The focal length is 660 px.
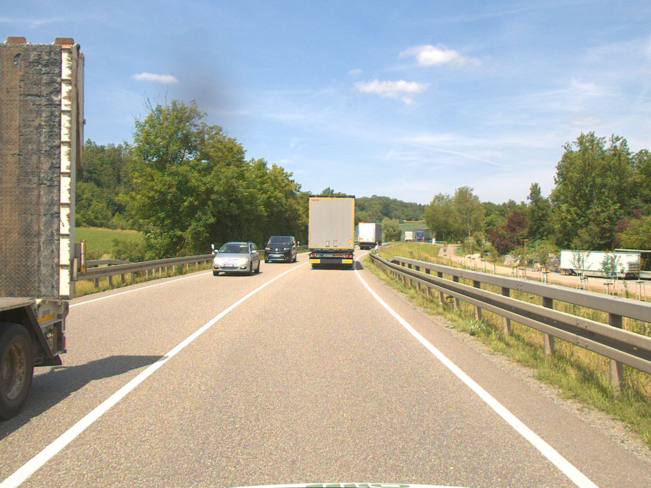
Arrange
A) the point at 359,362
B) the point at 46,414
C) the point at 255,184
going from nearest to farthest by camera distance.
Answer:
the point at 46,414
the point at 359,362
the point at 255,184

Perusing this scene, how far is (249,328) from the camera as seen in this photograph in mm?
11705

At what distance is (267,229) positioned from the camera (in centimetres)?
7883

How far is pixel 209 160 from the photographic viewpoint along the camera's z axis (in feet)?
178

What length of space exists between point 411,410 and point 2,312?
3.62 meters

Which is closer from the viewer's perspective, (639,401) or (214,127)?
(639,401)

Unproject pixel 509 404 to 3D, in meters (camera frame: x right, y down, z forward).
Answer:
(1.79, 1.50, 6.43)

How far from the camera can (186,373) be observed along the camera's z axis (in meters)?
7.63

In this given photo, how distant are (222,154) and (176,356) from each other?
45.9m

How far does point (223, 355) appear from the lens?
8965 mm

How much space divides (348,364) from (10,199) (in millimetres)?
79346

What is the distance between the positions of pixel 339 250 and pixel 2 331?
97.5 ft

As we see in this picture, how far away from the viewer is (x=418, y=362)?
8657 mm

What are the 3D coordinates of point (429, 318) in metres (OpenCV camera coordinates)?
(2.19, 1.49, 13.80)

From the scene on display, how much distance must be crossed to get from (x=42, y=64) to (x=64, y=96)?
432 mm

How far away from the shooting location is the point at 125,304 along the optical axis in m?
16.1

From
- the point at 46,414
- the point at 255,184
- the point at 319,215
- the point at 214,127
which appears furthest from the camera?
the point at 255,184

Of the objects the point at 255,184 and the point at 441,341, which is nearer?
the point at 441,341

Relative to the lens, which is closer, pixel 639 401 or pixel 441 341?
pixel 639 401

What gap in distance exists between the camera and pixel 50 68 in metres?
7.60

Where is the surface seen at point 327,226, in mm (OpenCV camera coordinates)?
(124, -899, 35569)

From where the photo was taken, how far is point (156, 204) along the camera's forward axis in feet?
173

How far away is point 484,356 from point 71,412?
552 centimetres
